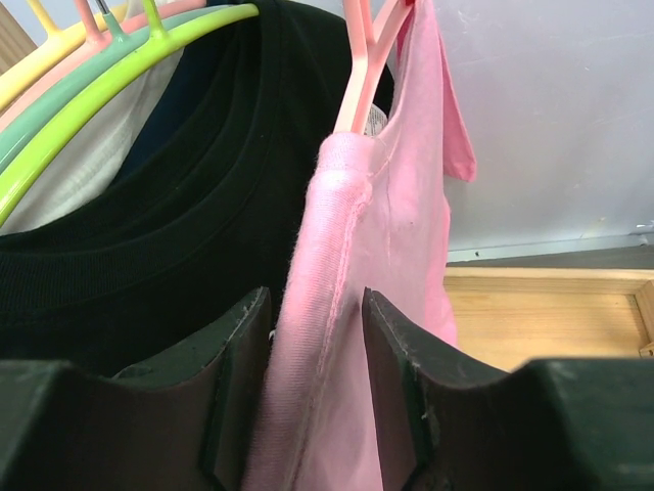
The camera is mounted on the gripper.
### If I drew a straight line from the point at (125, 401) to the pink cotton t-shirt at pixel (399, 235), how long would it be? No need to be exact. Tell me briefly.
They're about 0.17m apart.

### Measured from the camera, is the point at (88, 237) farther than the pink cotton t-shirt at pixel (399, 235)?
nope

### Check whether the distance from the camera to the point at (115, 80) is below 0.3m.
yep

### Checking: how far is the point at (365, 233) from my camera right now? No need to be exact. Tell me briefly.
That's 0.16m.

